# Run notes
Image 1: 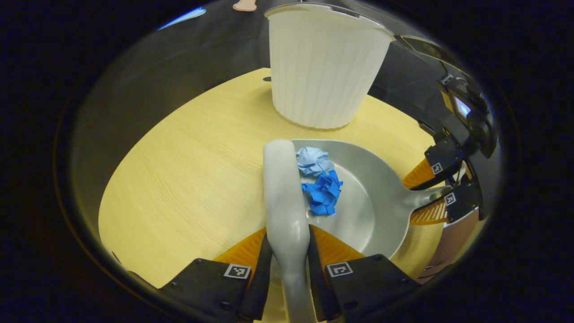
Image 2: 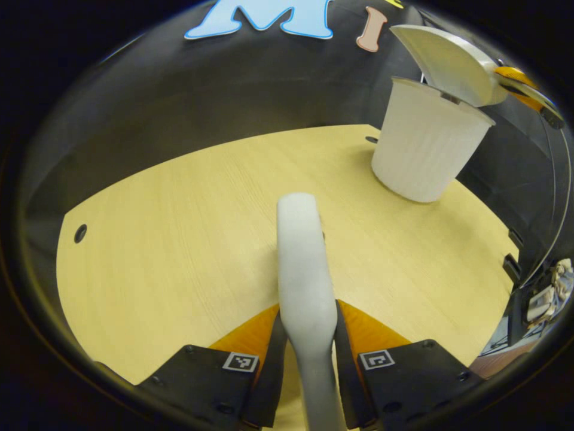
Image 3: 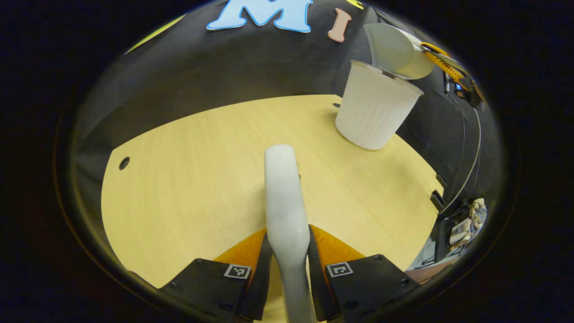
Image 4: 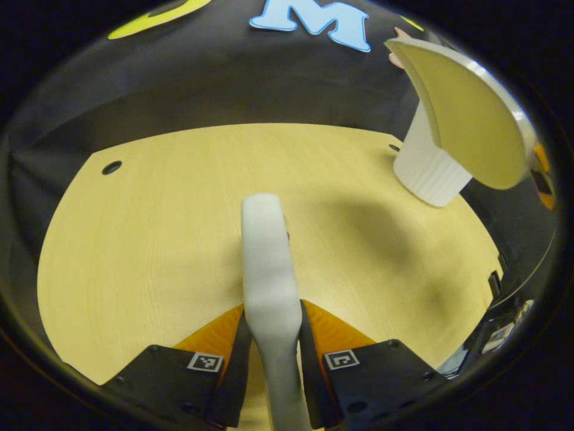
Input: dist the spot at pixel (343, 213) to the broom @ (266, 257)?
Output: 7.3 in.
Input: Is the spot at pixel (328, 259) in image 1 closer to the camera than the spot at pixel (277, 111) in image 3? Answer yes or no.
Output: Yes.
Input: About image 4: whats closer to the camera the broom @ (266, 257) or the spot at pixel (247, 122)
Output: The broom @ (266, 257).
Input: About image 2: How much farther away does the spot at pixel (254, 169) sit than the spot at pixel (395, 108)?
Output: 4.5 in.
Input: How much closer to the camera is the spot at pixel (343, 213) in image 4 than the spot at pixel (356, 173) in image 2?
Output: 3.2 in.
